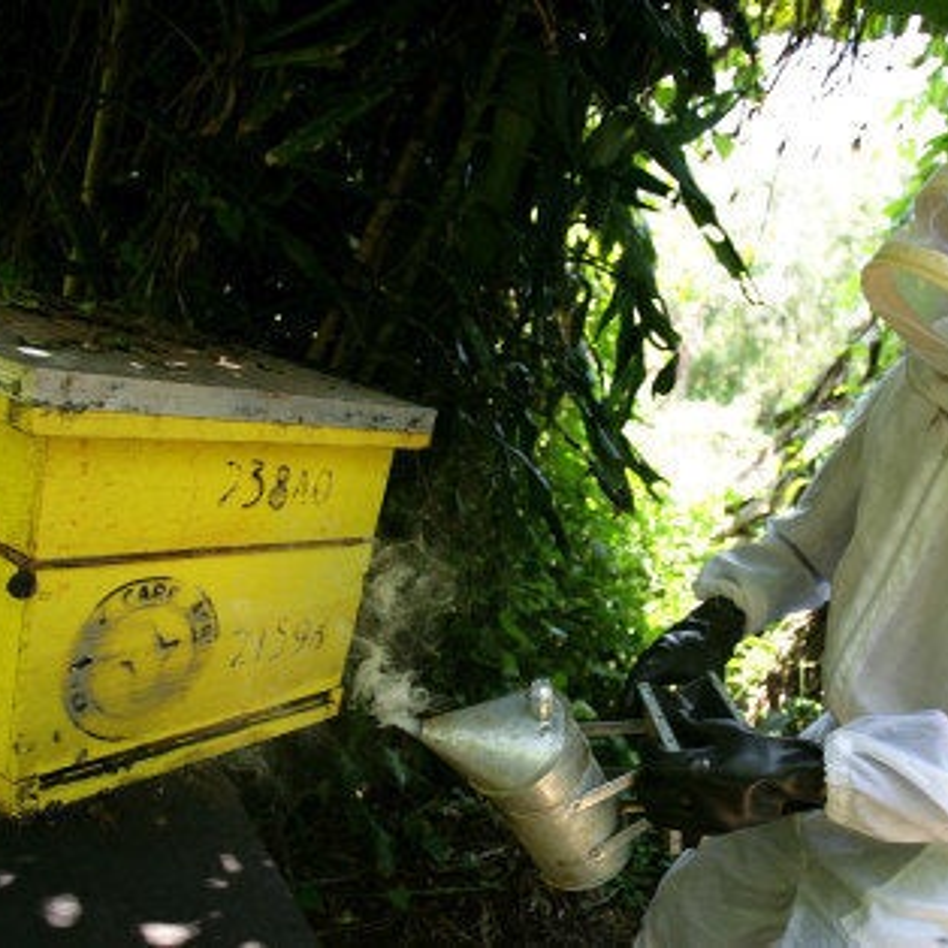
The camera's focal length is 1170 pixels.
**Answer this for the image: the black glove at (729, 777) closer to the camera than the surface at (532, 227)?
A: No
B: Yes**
B

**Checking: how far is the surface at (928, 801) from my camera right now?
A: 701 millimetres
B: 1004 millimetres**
B

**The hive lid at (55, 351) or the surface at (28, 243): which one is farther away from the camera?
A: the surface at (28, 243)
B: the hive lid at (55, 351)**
A

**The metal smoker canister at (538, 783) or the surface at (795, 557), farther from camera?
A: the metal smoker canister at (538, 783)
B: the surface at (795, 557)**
B

